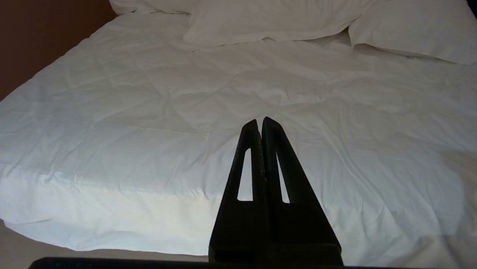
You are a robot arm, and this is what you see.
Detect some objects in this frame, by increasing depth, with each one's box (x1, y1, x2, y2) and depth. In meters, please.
1. white bed comforter: [0, 13, 477, 267], 0.558 m
2. white pillow: [348, 0, 477, 64], 0.755 m
3. white pillow: [184, 0, 376, 46], 0.896 m

